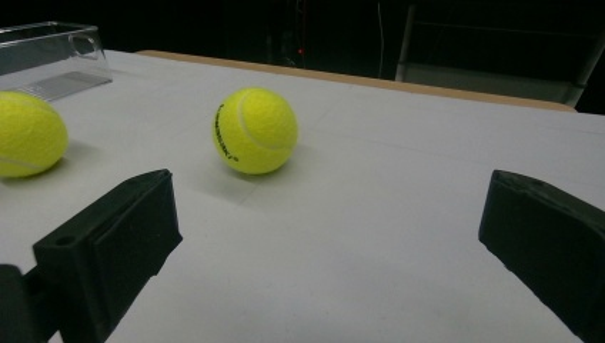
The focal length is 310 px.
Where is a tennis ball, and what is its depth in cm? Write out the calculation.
Location: (254, 127)
Edges: (255, 87), (255, 173)
Size in pixels = 173 − 87 = 86 px
True size ≈ 6.3 cm
Distance from the camera = focal length × true size / size in pixels = 310 × 6.3 / 86 = 22.7 cm
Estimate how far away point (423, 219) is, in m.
0.212
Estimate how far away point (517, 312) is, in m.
0.157
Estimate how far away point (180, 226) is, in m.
0.205
